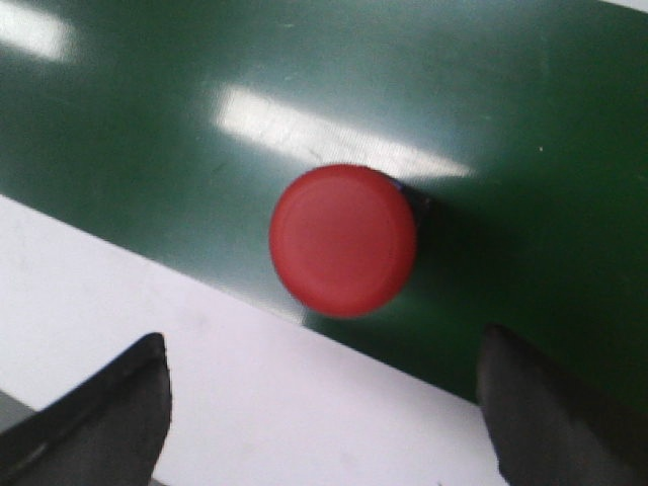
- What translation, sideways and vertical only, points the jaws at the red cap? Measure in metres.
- Right 0.002 m, up 0.030 m.
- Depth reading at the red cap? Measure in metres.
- Around 0.112 m.
